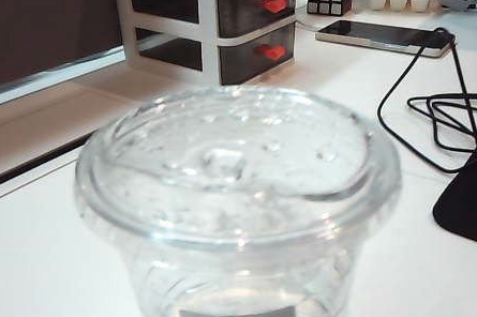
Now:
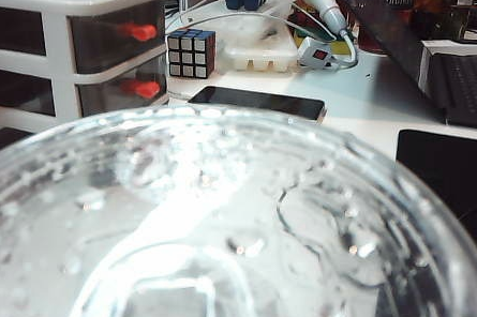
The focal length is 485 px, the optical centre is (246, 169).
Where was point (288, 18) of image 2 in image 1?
out of view
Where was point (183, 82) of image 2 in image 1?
[318, 19]
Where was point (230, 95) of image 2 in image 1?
[360, 28]
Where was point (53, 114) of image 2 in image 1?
[197, 21]
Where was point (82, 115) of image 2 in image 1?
[218, 19]
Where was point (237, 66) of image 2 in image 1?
[374, 6]
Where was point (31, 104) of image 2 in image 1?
[182, 14]
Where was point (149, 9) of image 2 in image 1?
out of view
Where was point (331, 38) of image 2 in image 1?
out of view
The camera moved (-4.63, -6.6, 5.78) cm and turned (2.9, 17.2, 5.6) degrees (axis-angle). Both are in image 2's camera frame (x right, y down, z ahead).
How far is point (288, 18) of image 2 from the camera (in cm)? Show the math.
Match in image 1: out of view, so can't triangulate
Depth ≈ 89.1 cm
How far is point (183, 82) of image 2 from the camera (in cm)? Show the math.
Match in image 1: (318, 19)
Lens distortion: small
Corrected for the turn = (318, 19) rotated by (-2.9, -17.2, -5.6) degrees = (158, 46)
Parallax in y = 46 - 82 = -36 px
Pixels from centre = 46 - 169 = -123 px
Depth = (focal length × move down - pixels from centre × move ahead) / parallax = (485 × (-6.6) - (-123) × 5.78) / (-36) = (-3201 - (-710.94)) / (-36) = -2490.06 / (-36) = 69.2 cm
